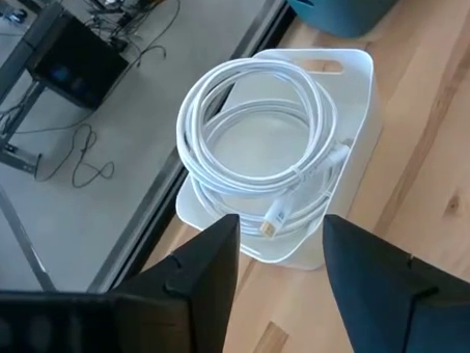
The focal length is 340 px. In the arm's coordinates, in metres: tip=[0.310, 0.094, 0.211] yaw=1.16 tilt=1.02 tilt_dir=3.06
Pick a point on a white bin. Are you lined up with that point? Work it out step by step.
White bin: at (259, 146)
Where the gripper would land, going straight down: (382, 324)
Gap right in the picture ~ -0.073 m
Gap up in the picture ~ 0.161 m
Picture right, in the arm's axes = (cos(yaw), sin(yaw)) = (cos(1.16), sin(1.16)) = (0.399, 0.917)
Picture up, in the arm's axes = (-sin(yaw), cos(yaw)) = (-0.917, 0.399)
Move = gap right * picture right + gap up * picture up = -0.073 * (0.399, 0.917) + 0.161 * (-0.917, 0.399) = (-0.177, -0.003) m
Target = tip + move = (0.310, 0.094) + (-0.177, -0.003) = (0.133, 0.091) m
Length of the move = sqrt((-0.177)**2 + (-0.003)**2) = 0.177 m
Lined up (within 0.02 m)? 0.177 >= 0.02, so no
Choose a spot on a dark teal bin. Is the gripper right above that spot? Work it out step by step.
Dark teal bin: at (346, 11)
Where the gripper would land, going straight down: (382, 324)
Gap right in the picture ~ 0.040 m (as if seen from straight overhead; perspective puts the point's pixel left of the landing spot)
Gap up in the picture ~ 0.296 m
Picture right, in the arm's axes = (cos(yaw), sin(yaw)) = (cos(1.16), sin(1.16)) = (0.399, 0.917)
Picture up, in the arm's axes = (-sin(yaw), cos(yaw)) = (-0.917, 0.399)
Move = gap right * picture right + gap up * picture up = 0.040 * (0.399, 0.917) + 0.296 * (-0.917, 0.399) = (-0.255, 0.155) m
Target = tip + move = (0.310, 0.094) + (-0.255, 0.155) = (0.055, 0.249) m
Length of the move = sqrt((-0.255)**2 + 0.155**2) = 0.298 m
Lined up (within 0.02 m)? 0.298 >= 0.02, so no
